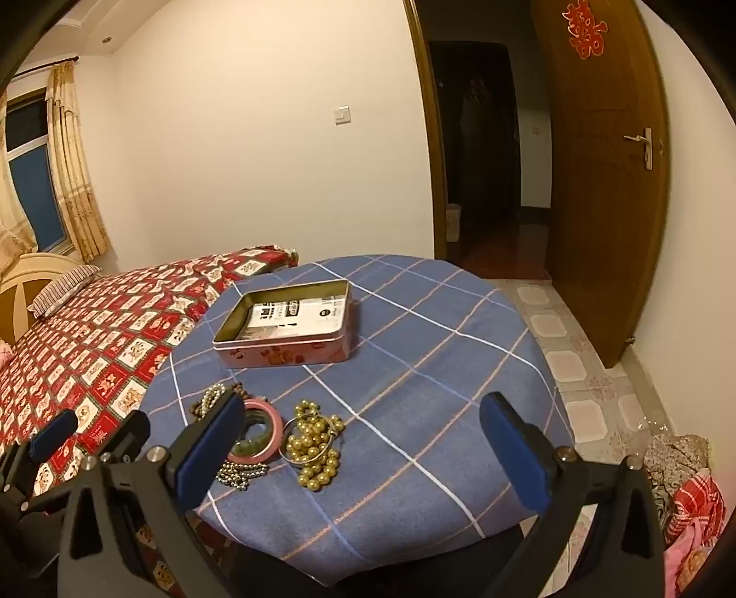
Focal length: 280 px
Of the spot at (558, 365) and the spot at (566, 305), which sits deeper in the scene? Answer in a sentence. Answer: The farther one is the spot at (566, 305).
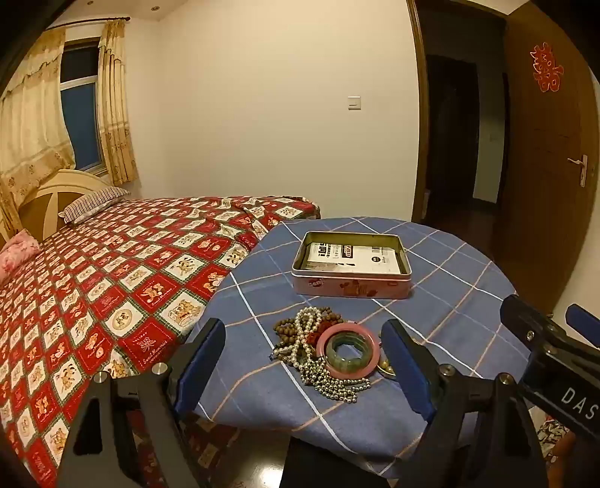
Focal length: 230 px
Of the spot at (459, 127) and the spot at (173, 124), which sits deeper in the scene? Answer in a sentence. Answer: The farther one is the spot at (459, 127).
